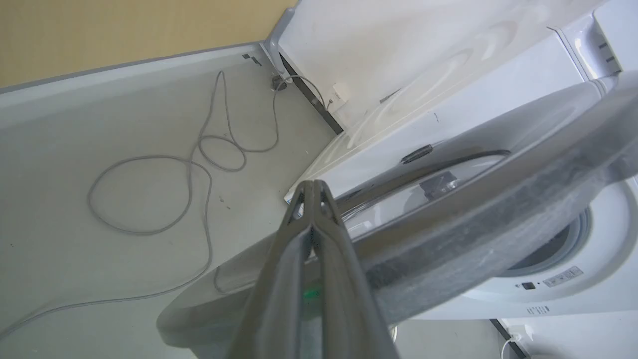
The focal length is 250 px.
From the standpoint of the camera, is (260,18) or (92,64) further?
(260,18)

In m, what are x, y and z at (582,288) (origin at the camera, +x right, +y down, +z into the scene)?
(0.556, 0.243, 0.472)

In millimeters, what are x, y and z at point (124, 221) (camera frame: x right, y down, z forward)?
(-426, 109, 530)

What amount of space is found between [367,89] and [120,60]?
812 mm

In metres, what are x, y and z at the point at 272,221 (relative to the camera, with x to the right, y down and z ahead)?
(-0.137, 0.153, 0.762)

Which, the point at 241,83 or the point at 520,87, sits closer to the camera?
the point at 520,87

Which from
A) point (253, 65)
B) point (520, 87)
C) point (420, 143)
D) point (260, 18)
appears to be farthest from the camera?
point (253, 65)

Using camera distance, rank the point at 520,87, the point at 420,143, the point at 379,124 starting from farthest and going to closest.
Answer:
the point at 379,124, the point at 420,143, the point at 520,87

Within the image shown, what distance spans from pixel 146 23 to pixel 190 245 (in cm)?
53.2

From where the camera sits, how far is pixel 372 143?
550 millimetres

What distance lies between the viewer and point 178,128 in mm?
696

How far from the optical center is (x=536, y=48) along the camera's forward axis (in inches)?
13.62

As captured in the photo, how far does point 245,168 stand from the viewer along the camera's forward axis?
78.3cm

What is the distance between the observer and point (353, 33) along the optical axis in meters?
0.924

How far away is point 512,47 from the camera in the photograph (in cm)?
40.1

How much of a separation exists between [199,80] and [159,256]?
22.34 inches

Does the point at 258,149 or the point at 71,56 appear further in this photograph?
the point at 258,149

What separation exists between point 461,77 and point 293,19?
80.8 cm

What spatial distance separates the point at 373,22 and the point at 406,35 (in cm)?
13.1

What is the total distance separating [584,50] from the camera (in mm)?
321

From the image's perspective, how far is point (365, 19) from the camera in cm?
87.9

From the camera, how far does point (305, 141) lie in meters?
1.011

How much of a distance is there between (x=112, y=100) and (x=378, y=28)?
0.861m
